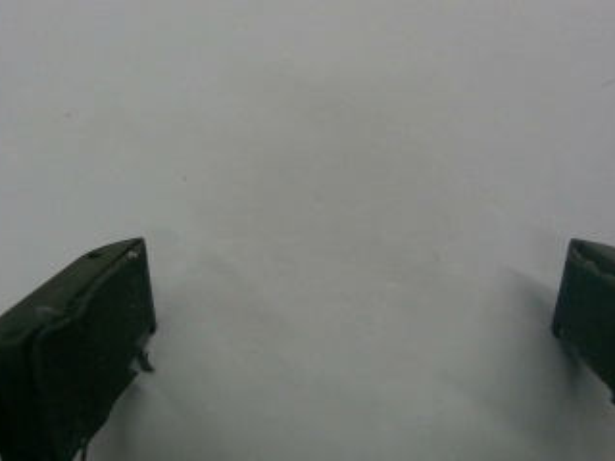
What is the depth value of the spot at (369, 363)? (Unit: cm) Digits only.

9.8

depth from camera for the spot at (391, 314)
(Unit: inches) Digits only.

4.0

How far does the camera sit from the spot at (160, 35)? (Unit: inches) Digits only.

5.7

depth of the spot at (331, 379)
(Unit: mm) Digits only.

97

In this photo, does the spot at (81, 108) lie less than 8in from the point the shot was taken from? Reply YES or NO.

YES.

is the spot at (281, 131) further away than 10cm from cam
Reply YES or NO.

YES.

